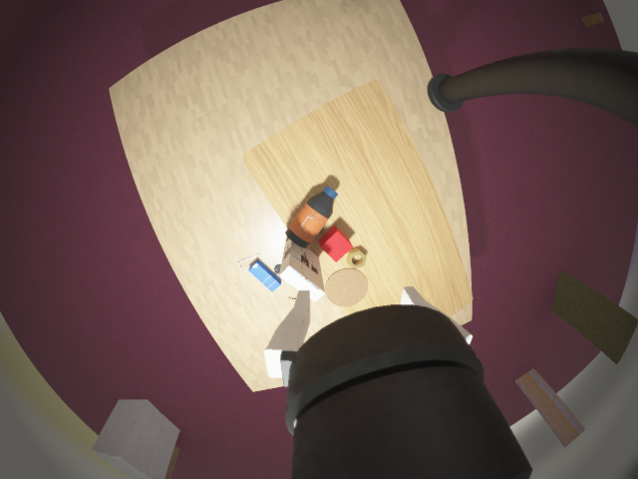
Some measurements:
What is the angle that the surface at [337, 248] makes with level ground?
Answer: 0 deg
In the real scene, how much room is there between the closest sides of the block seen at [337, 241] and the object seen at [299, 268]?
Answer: 2.7 cm
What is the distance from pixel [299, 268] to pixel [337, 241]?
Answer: 12.0 cm
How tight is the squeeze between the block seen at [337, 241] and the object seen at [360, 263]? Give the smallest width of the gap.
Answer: 1.8 cm
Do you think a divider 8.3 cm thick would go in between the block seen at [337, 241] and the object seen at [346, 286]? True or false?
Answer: false
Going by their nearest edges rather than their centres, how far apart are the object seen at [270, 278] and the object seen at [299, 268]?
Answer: 6.8 cm
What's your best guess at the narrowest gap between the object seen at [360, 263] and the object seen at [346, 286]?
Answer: 0.8 cm
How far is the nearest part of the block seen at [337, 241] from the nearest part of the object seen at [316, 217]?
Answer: 1.6 cm
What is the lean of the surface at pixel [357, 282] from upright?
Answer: 90 deg
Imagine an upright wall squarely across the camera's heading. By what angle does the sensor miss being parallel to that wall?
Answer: 72 deg
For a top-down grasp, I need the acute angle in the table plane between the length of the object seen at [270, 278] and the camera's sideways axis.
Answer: 48 deg
